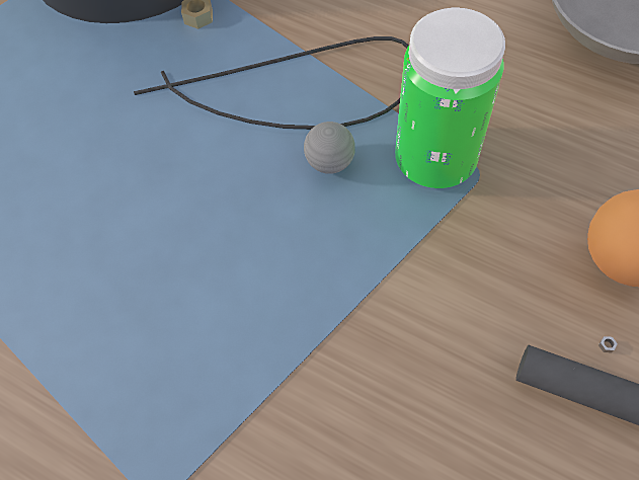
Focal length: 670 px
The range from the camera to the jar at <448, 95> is 43 centimeters.
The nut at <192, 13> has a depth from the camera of 61 centimeters.
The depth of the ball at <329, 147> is 50 centimeters.
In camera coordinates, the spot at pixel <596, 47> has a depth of 55 centimeters.
